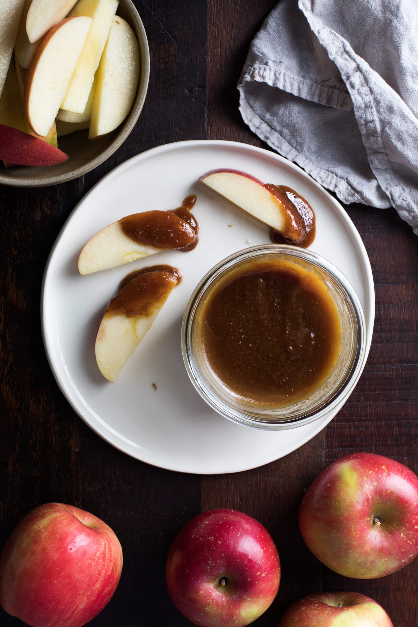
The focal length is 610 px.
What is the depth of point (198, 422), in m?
0.406
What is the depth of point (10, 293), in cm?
40.6
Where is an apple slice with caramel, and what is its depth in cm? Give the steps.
Pixel: (140, 238)
Endpoints: (78, 259), (195, 219)
Size in pixels = √((195 − 78)² + (259 − 219)²) = 124 px
Real size ≈ 7.9 cm
Distance = focal length × real size / size in pixels = 610 × 7.9 / 124 = 38.9 cm
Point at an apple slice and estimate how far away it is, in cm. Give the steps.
Pixel: (116, 79)
Endpoints: (105, 133), (126, 22)
Size in pixels = √((126 − 105)² + (133 − 22)²) = 113 px
Real size ≈ 6.9 cm
Distance = focal length × real size / size in pixels = 610 × 6.9 / 113 = 37.2 cm
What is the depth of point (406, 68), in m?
0.399
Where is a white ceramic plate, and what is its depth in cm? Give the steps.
Pixel: (159, 352)
Endpoints: (129, 454), (229, 143)
Size in pixels = √((229 − 129)² + (454 − 143)²) = 327 px
Real size ≈ 21.7 cm
Distance = focal length × real size / size in pixels = 610 × 21.7 / 327 = 40.5 cm
